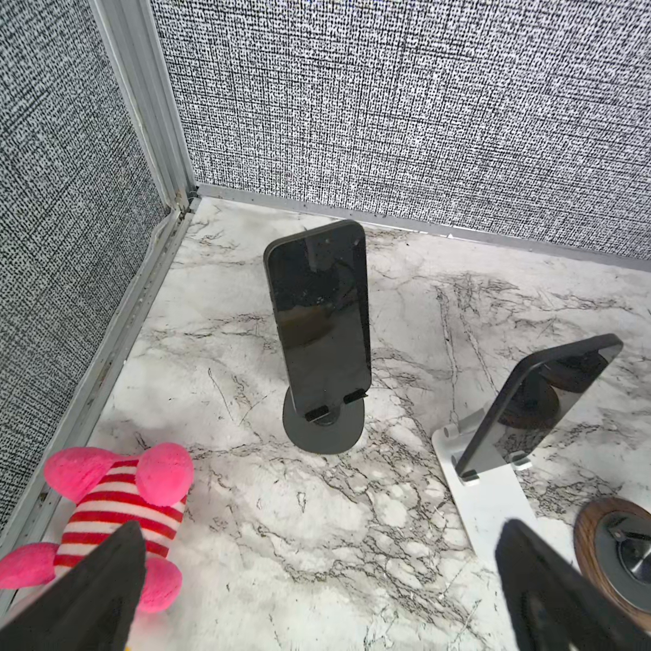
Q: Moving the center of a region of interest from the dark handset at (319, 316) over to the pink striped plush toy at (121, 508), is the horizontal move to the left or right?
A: left
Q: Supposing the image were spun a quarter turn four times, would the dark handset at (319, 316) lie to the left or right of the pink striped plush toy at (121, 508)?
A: right
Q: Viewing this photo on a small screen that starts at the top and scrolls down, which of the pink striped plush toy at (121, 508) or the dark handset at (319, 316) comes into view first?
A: the dark handset
